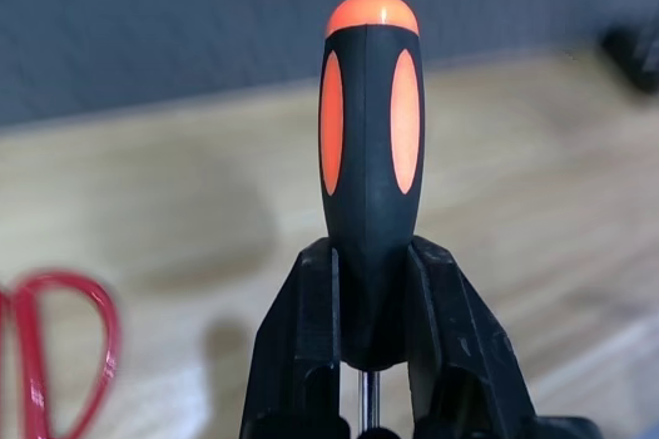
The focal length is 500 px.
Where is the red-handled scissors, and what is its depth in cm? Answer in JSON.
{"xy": [34, 378], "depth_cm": 21.7}
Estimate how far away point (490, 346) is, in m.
0.083
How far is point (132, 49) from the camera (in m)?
0.259
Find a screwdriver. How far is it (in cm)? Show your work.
Location: (370, 164)
Opposite edges: (326, 211), (416, 211)
Size in the image = 416 - 326 = 90 px
True size ~ 2.1 cm
Depth = focal length * true size / size in the image = 500 * 2.1 / 90 = 11.7 cm
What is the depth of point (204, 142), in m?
0.305
